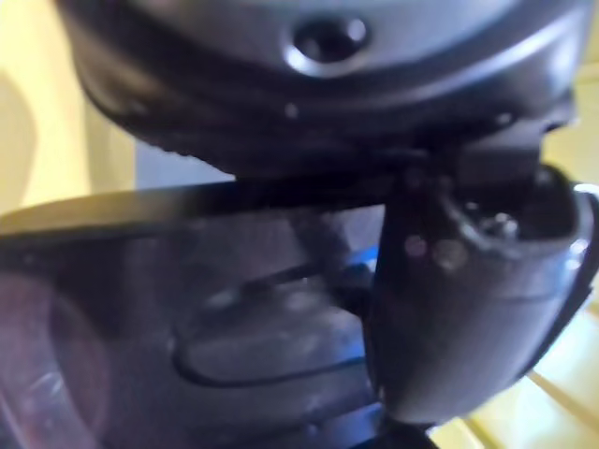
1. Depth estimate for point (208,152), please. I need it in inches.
2.0 inches
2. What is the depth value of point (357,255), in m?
0.071 metres
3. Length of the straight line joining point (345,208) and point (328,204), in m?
0.004 metres
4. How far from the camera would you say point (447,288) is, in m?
0.048 metres
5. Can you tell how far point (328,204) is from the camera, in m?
0.065 metres
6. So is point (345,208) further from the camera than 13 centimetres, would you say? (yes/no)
no
